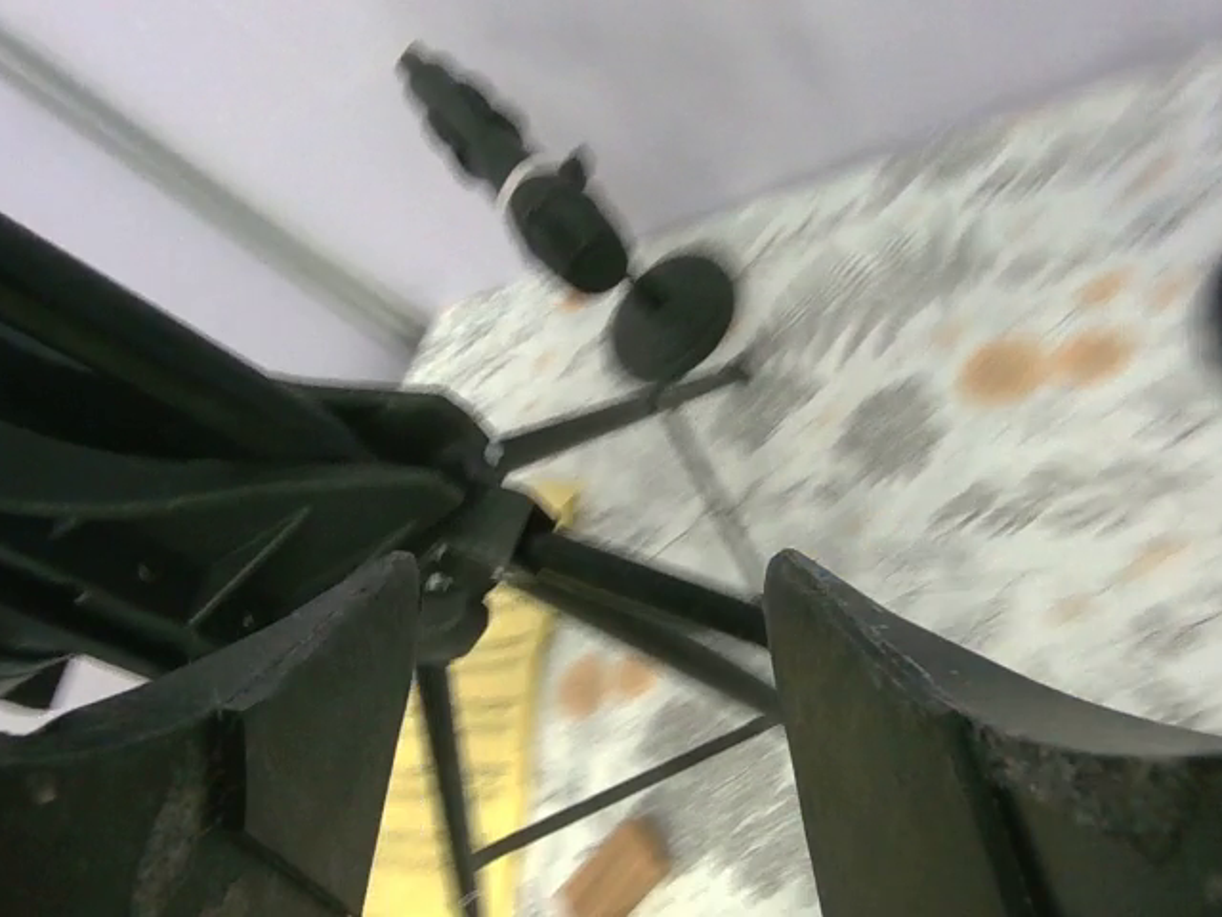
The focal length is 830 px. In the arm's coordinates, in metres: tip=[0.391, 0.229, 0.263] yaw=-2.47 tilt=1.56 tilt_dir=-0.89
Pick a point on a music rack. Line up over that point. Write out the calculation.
Music rack: at (470, 541)
Going straight down, the gripper lands at: (1056, 851)
Gap right in the picture ≈ -0.053 m
Gap up in the picture ≈ 0.037 m
Picture right, in the arm's axes = (cos(yaw), sin(yaw)) = (cos(-2.47), sin(-2.47)) = (-0.783, -0.622)
Picture up, in the arm's axes = (-sin(yaw), cos(yaw)) = (0.622, -0.783)
Move = gap right * picture right + gap up * picture up = -0.053 * (-0.783, -0.622) + 0.037 * (0.622, -0.783) = (0.065, 0.004) m
Goal = tip + move = (0.391, 0.229) + (0.065, 0.004) = (0.456, 0.233) m
Length of the move = sqrt(0.065^2 + 0.004^2) = 0.065 m
Lined up before moving (within 0.02 m)? 0.065 >= 0.02, so no
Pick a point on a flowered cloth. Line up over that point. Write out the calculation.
Flowered cloth: at (1001, 478)
Going straight down, the gripper lands at: (1056, 851)
Gap right in the picture ≈ 0.029 m (as if seen from straight overhead; perspective puts the point's pixel left of the landing spot)
Gap up in the picture ≈ 0.157 m
Picture right, in the arm's axes = (cos(yaw), sin(yaw)) = (cos(-2.47), sin(-2.47)) = (-0.783, -0.622)
Picture up, in the arm's axes = (-sin(yaw), cos(yaw)) = (0.622, -0.783)
Move = gap right * picture right + gap up * picture up = 0.029 * (-0.783, -0.622) + 0.157 * (0.622, -0.783) = (0.075, -0.141) m
Goal = tip + move = (0.391, 0.229) + (0.075, -0.141) = (0.466, 0.088) m
Length of the move = sqrt(0.075^2 + (-0.141)^2) = 0.160 m
Lined up before moving (within 0.02 m)? 0.160 >= 0.02, so no
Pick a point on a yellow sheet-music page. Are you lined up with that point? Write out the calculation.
Yellow sheet-music page: at (501, 698)
Going straight down, the gripper lands at: (1056, 851)
Gap right in the picture ≈ -0.294 m
Gap up in the picture ≈ 0.141 m
Picture right, in the arm's axes = (cos(yaw), sin(yaw)) = (cos(-2.47), sin(-2.47)) = (-0.783, -0.622)
Picture up, in the arm's axes = (-sin(yaw), cos(yaw)) = (0.622, -0.783)
Move = gap right * picture right + gap up * picture up = -0.294 * (-0.783, -0.622) + 0.141 * (0.622, -0.783) = (0.318, 0.072) m
Goal = tip + move = (0.391, 0.229) + (0.318, 0.072) = (0.709, 0.301) m
Length of the move = sqrt(0.318^2 + 0.072^2) = 0.326 m
Lined up (within 0.02 m)? 0.326 >= 0.02, so no
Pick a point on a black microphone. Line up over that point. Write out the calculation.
Black microphone: at (514, 153)
Going straight down, the gripper lands at: (1056, 851)
Gap right in the picture ≈ -0.090 m
Gap up in the picture ≈ 0.299 m
Picture right, in the arm's axes = (cos(yaw), sin(yaw)) = (cos(-2.47), sin(-2.47)) = (-0.783, -0.622)
Picture up, in the arm's axes = (-sin(yaw), cos(yaw)) = (0.622, -0.783)
Move = gap right * picture right + gap up * picture up = -0.090 * (-0.783, -0.622) + 0.299 * (0.622, -0.783) = (0.256, -0.178) m
Goal = tip + move = (0.391, 0.229) + (0.256, -0.178) = (0.647, 0.051) m
Length of the move = sqrt(0.256^2 + (-0.178)^2) = 0.312 m
Lined up before moving (within 0.02 m)? 0.312 >= 0.02, so no
